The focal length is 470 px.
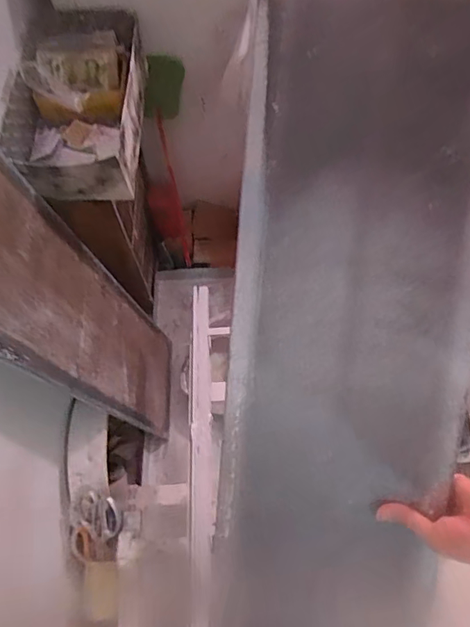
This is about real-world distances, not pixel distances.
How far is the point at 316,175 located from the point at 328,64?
0.117 meters

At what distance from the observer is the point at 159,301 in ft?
4.749

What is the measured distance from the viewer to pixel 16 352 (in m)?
0.649

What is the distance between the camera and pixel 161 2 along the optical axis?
2.953 ft

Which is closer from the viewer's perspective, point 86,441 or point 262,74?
point 262,74

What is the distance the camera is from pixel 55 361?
0.752m

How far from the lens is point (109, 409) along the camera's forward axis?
3.073 ft

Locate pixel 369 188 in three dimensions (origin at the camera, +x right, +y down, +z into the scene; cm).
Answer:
(14.8, -13.8, 50.5)

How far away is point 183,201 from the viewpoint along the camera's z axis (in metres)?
1.349

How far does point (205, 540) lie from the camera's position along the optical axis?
852 mm

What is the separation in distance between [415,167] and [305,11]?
0.203 meters

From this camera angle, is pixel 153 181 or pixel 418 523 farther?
pixel 153 181

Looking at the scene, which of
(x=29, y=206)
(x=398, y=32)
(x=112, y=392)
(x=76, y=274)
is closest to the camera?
(x=398, y=32)

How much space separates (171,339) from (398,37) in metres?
1.059

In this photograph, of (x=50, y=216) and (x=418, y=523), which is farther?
(x=50, y=216)

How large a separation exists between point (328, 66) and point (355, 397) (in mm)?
369

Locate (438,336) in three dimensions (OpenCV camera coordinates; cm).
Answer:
(22.1, 2.5, 50.3)

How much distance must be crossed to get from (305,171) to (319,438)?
310 millimetres

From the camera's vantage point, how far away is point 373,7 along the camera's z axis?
1.567ft

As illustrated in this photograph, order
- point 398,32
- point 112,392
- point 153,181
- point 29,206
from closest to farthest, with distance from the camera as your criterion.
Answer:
point 398,32 < point 29,206 < point 112,392 < point 153,181

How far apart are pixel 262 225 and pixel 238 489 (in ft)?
1.081

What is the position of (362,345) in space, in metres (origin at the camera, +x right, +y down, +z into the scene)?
(0.143, 0.035, 0.524)

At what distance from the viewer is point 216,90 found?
103.5cm
